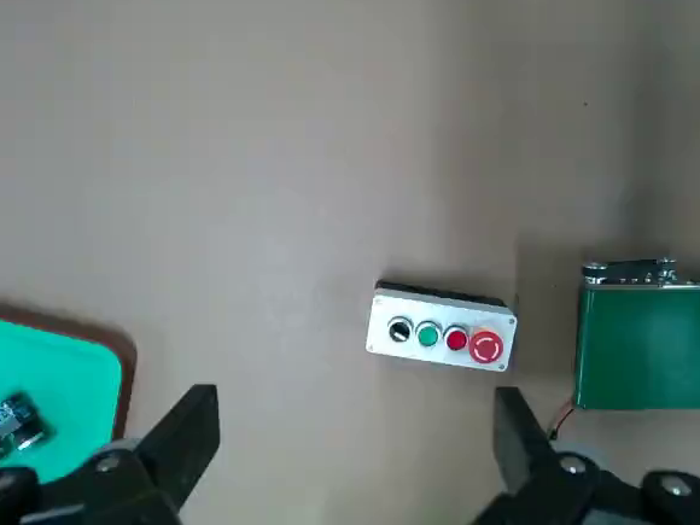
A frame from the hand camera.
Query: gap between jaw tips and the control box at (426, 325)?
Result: Around 15.4 in to the control box at (426, 325).
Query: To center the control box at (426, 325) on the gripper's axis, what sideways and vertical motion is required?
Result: It's 2.0 in right and 3.7 in down in the gripper's frame.
